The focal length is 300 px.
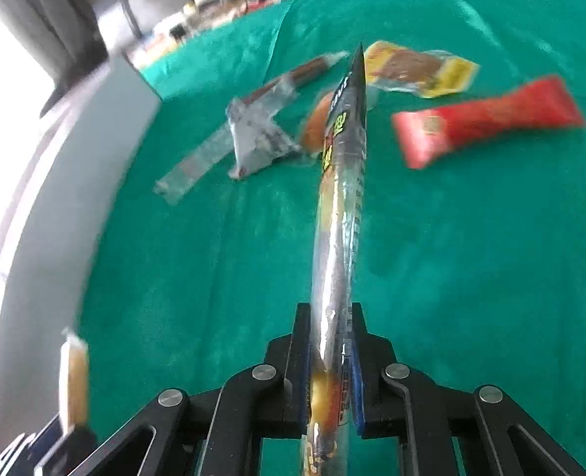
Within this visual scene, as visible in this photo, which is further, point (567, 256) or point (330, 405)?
point (567, 256)

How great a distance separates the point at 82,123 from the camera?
0.258 metres

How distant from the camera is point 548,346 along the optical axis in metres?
0.103

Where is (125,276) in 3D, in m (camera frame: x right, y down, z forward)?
(-0.155, 0.036, 0.250)

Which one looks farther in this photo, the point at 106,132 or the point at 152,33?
the point at 152,33

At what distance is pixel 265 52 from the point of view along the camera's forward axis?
1.066ft

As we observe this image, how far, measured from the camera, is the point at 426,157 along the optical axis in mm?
165

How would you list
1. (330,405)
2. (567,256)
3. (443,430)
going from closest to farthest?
(443,430), (330,405), (567,256)

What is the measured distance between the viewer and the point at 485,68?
0.604ft

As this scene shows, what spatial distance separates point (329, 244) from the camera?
9.9 cm

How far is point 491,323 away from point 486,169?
0.304ft

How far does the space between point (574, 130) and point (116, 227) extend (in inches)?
16.54

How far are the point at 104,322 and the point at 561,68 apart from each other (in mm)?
470

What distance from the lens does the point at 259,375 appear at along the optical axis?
0.077 metres

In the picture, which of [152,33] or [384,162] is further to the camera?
[152,33]

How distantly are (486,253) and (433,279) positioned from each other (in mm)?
33

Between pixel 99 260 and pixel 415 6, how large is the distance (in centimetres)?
45.8

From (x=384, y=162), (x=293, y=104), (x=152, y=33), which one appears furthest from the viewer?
(x=152, y=33)

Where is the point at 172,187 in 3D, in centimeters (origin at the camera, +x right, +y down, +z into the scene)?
(-11.5, -4.7, 27.1)

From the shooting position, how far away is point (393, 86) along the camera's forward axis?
0.207 m

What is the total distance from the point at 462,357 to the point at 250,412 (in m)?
0.110

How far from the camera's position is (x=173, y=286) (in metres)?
0.218

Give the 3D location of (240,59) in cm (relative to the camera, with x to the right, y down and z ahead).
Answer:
(-7.2, -22.8, 34.2)
